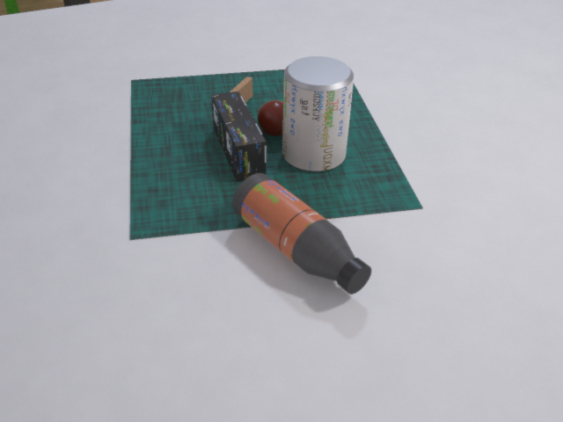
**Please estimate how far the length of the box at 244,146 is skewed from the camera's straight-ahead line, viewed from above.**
About 19 degrees.

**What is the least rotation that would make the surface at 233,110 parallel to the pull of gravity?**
About 90 degrees.

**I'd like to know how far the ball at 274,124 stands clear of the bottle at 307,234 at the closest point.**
About 12 centimeters.

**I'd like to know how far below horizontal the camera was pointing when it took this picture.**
About 40 degrees.

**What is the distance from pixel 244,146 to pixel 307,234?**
About 15 centimeters.

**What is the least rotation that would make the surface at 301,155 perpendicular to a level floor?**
About 0 degrees.

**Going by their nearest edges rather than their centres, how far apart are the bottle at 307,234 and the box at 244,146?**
About 5 centimeters.

